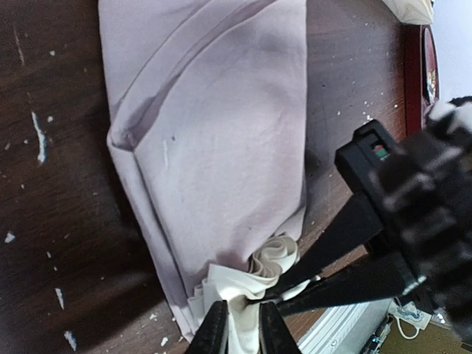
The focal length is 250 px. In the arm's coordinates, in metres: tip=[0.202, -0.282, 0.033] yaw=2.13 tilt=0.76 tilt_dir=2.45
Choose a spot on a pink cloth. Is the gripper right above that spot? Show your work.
Pink cloth: at (205, 75)
Where the gripper would land: (207, 282)
Error right in the image ≈ -0.004 m
Error up in the image ≈ 0.092 m
Image right, in the arm's axes = (cos(yaw), sin(yaw)) = (cos(2.13), sin(2.13)) = (-0.531, 0.848)
Image up, in the arm's axes = (-sin(yaw), cos(yaw)) = (-0.848, -0.531)
Move = error right · image right + error up · image up = -0.004 · (-0.531, 0.848) + 0.092 · (-0.848, -0.531) = (-0.076, -0.052) m
Goal = tip + move = (0.202, -0.282) + (-0.076, -0.052) = (0.126, -0.334) m
Length of the move = √((-0.076)² + (-0.052)²) = 0.092 m
Lined up (within 0.02 m)? 0.092 ≥ 0.02, so no
